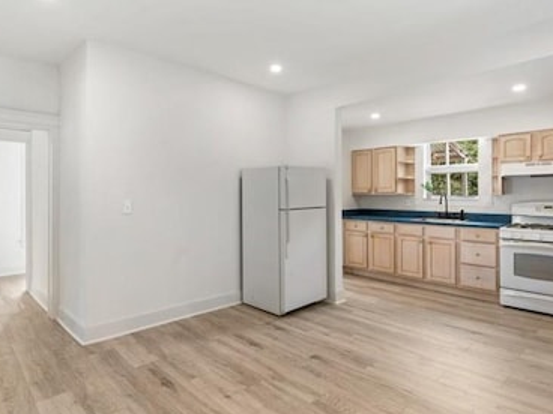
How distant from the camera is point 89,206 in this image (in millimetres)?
3319

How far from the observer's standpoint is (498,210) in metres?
5.03

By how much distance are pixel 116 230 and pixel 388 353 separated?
263cm

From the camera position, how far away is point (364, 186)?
6255mm

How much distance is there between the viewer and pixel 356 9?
2663 millimetres

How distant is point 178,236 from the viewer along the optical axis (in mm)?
3904

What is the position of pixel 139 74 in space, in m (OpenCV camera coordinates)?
(-1.31, -1.29, 3.54)

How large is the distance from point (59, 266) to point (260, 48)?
9.87 ft

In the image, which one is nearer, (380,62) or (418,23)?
(418,23)

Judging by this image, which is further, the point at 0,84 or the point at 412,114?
the point at 412,114

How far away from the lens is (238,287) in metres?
4.49

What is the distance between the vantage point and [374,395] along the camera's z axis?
248 centimetres

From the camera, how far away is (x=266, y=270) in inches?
163

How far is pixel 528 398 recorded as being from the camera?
2390mm

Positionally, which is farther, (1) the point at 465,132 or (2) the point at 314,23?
(1) the point at 465,132

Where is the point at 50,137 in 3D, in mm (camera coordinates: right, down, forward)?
(-2327, -734, 3877)

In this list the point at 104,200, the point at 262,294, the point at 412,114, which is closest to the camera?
the point at 104,200

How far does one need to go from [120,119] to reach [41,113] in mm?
1009

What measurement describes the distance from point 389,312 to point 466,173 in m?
2.62

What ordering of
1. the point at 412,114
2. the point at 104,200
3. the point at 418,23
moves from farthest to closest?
the point at 412,114
the point at 104,200
the point at 418,23

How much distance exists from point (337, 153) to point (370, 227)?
171 cm

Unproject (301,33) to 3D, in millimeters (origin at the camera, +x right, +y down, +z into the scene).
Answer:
(218, -1484, 3062)

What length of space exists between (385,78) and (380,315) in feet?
8.33
